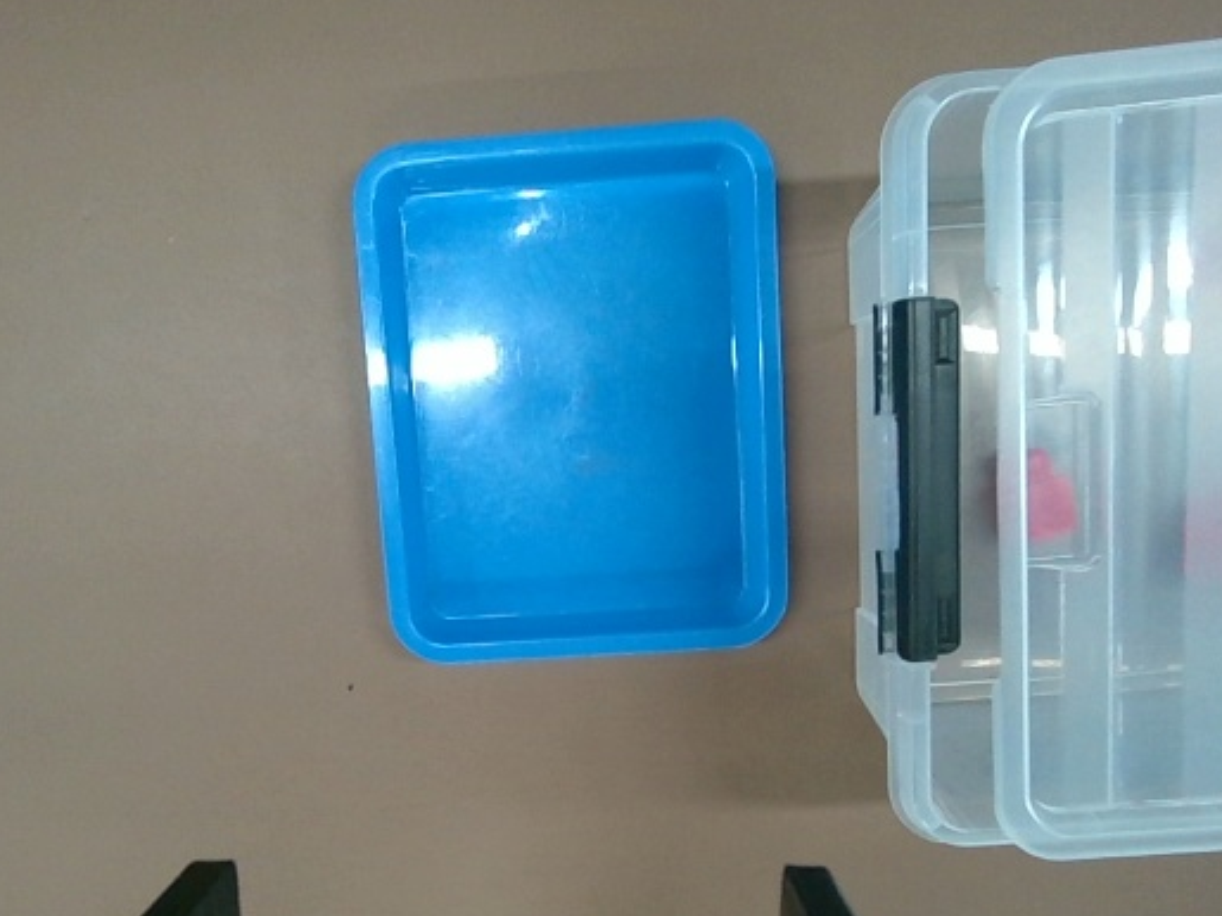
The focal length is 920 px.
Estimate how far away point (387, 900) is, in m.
0.678
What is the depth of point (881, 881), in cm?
66.6
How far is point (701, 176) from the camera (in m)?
0.592
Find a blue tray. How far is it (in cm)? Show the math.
Position in the image: (568, 288)
Opposite edges: (559, 134), (598, 652)
Span in pixels = √((598 - 559)² + (652 - 134)²) = 519 px
Physical span ≈ 33.1 cm
Distance from the camera = focal length × physical span / span in pixels = 920 × 33.1 / 519 = 58.7 cm
